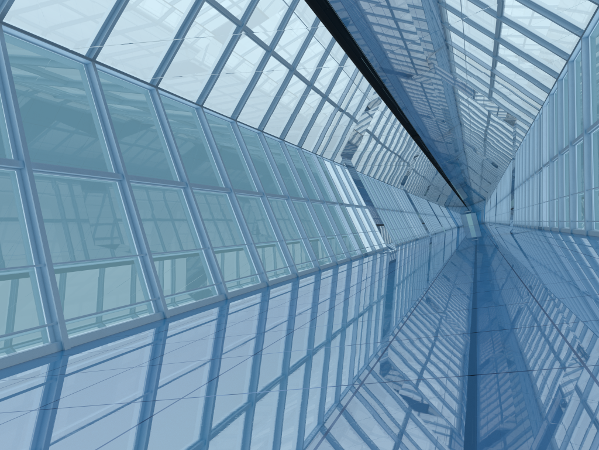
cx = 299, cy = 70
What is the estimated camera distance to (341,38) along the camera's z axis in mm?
7932

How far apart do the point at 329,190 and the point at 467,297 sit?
16.8m

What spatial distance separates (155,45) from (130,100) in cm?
3926

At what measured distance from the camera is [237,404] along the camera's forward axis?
7.91ft

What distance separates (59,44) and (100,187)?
38209 millimetres

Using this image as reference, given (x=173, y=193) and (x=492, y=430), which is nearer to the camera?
(x=492, y=430)

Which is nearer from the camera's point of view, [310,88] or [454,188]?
[310,88]

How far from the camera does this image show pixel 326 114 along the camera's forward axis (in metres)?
13.3

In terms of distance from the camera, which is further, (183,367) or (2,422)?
(183,367)

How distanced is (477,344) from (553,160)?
15.7 m

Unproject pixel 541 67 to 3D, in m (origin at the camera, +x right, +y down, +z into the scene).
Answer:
(6.60, -0.09, 13.51)

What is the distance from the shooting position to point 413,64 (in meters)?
9.74

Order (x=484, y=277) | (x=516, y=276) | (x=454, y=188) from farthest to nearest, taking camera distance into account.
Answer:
(x=454, y=188) > (x=484, y=277) > (x=516, y=276)

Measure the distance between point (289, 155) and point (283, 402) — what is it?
1571 centimetres

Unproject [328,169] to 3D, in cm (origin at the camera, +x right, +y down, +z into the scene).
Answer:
(129, 440, 2198)

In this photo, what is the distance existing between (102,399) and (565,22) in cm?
1073

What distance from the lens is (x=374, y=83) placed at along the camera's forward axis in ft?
34.5

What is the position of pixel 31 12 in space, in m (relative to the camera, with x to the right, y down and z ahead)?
(-3.76, -0.82, 6.95)

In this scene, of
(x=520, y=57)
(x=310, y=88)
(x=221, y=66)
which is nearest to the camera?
(x=221, y=66)

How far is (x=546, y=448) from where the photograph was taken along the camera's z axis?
4.83 ft

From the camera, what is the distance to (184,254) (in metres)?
35.4

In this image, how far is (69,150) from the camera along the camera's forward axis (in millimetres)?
45475

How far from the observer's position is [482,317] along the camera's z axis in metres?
3.59
